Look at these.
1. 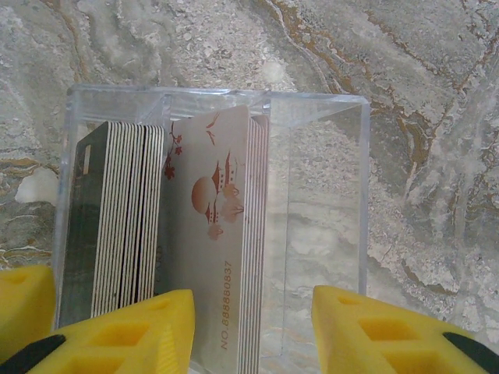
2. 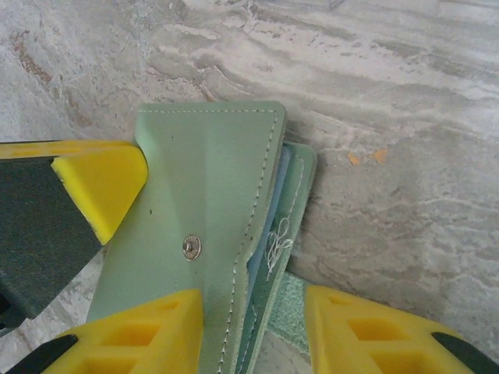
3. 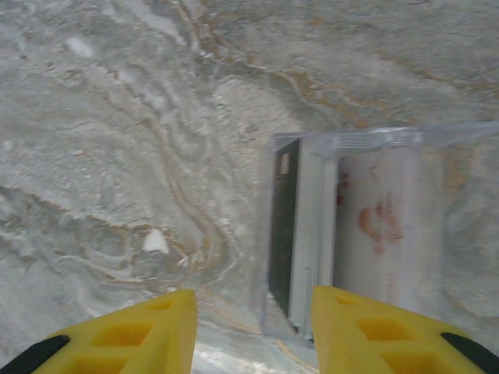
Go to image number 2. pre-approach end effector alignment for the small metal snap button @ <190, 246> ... Left by 22 mm / up by 7 mm.
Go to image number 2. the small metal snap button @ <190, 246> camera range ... 108 mm.
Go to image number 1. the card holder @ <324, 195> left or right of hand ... Right.
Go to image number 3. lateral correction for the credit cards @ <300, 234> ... Right.
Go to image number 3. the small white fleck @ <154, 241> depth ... 227 mm.
